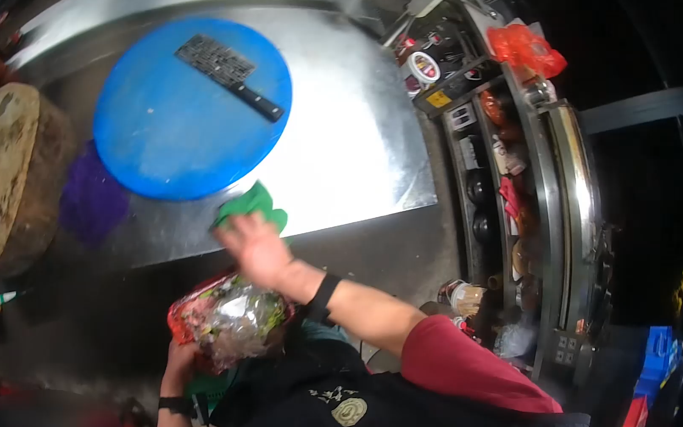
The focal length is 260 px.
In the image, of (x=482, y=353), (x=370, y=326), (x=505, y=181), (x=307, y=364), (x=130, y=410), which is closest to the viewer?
(x=482, y=353)

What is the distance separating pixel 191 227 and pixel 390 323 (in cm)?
37.5

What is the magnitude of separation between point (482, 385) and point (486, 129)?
1543mm

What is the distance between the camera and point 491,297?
1508mm

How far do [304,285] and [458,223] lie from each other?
1563mm

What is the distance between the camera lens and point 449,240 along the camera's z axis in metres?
1.77

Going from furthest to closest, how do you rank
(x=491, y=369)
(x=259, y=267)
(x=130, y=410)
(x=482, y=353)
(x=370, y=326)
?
(x=130, y=410) > (x=259, y=267) > (x=370, y=326) > (x=482, y=353) > (x=491, y=369)

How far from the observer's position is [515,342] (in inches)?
50.00

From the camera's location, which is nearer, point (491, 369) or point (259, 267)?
point (491, 369)

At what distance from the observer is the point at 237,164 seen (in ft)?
1.41

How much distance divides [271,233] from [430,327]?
28.8 cm

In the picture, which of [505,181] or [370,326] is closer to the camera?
[370,326]

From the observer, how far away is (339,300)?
37.0cm

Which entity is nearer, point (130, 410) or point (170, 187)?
point (170, 187)

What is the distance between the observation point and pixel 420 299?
1617 millimetres

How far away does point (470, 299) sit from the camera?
1.54m

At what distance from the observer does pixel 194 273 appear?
1494 mm

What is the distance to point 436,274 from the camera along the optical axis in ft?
5.52

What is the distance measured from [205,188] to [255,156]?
10.6 centimetres

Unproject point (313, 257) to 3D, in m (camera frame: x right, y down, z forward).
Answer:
(-0.151, 0.233, 1.372)

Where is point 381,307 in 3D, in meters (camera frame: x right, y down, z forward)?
(0.059, 0.136, 0.359)

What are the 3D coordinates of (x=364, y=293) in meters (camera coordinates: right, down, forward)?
(0.034, 0.118, 0.372)

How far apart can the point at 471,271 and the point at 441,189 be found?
2.058 feet
